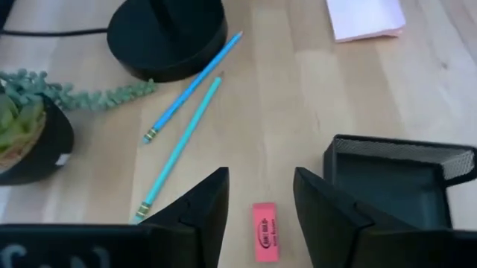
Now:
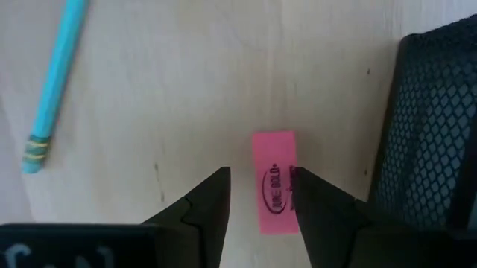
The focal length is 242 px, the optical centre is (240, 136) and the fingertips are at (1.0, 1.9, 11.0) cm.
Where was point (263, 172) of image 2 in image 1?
[258, 224]
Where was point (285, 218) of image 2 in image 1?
[271, 251]
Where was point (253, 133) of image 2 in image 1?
[252, 204]
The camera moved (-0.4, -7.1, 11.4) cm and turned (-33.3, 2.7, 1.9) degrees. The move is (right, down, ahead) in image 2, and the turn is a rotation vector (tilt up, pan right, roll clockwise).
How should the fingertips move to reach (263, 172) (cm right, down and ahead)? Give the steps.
Match in image 1: (258, 224)
Lens distortion: small
Corrected for the turn = (258, 224) rotated by (33.3, -2.7, -1.9) degrees = (246, 78)
Disparity in y = 78 − 172 = -94 px
Pixels from centre = 78 − 136 = -58 px
Depth = (focal length × move down − pixels from centre × move ahead) / disparity = (242 × (-7.1) − (-58) × 11.4) / (-94) = (-1718.2 − (-661.2)) / (-94) = -1057 / (-94) = 11.2 cm
Right of the camera = (x − centre x) × depth / focal length = (263 − 240) × 11.2 / 242 = 1.1 cm
Down from the camera = (y − centre y) × depth / focal length = (172 − 136) × 11.2 / 242 = 1.7 cm
Offset = (right, down, depth) − fingertips = (1.1, 1.7, 11.2) − (1.0, 1.9, 11.0) = (0.1, -0.2, 0.2) cm
If I closed now, would that point be between the fingertips? yes
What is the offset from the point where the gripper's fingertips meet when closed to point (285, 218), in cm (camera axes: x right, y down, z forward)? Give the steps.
Match in image 1: (271, 251)
Lens distortion: small
Corrected for the turn = (271, 251) rotated by (33.3, -2.7, -1.9) degrees = (258, 102)
Disparity in y = 102 − 218 = -116 px
Pixels from centre = 102 − 136 = -34 px
Depth = (focal length × move down − pixels from centre × move ahead) / disparity = (242 × (-7.1) − (-34) × 11.4) / (-116) = (-1718.2 − (-387.6)) / (-116) = -1330.6 / (-116) = 11.5 cm
Right of the camera = (x − centre x) × depth / focal length = (285 − 240) × 11.5 / 242 = 2.1 cm
Down from the camera = (y − centre y) × depth / focal length = (218 − 136) × 11.5 / 242 = 3.9 cm
Offset = (right, down, depth) − fingertips = (2.1, 3.9, 11.5) − (1.0, 1.9, 11.0) = (1.1, 2.0, 0.5) cm
If I closed now, would that point be between the fingertips? no
